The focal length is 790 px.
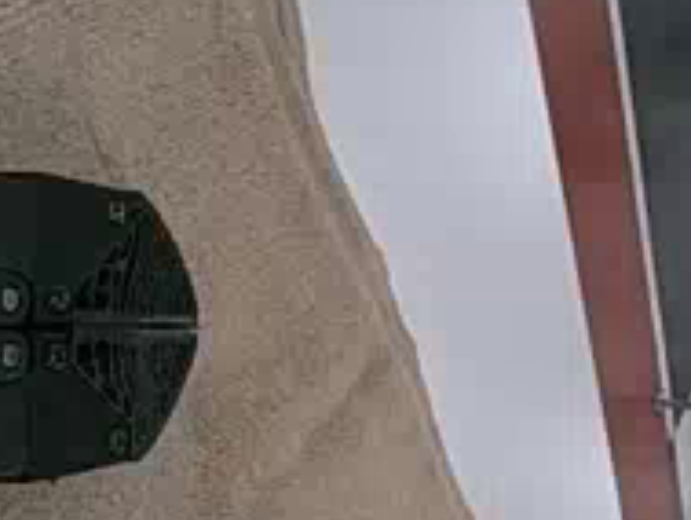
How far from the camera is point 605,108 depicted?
9.107ft

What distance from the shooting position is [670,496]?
356.8cm

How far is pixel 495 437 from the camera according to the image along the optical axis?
1.367 ft

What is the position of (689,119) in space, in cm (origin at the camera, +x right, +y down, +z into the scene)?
(168.1, -69.5, 374.2)

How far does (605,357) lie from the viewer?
280.3 centimetres

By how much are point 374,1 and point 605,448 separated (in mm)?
359

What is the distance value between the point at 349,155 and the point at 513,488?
8.77 inches

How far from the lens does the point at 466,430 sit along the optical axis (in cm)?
39.1

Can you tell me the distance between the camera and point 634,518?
10.256 ft

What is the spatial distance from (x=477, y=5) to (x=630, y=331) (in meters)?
2.873

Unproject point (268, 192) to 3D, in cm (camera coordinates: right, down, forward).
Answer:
(-2.5, -2.3, 28.3)

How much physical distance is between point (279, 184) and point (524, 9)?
0.225m

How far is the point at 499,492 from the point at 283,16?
271 millimetres

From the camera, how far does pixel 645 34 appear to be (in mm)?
3158

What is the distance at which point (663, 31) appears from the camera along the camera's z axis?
3.342m

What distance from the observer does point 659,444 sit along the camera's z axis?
340.6 centimetres

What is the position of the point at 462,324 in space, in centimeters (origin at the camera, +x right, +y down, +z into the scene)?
(5.9, 3.2, 39.0)
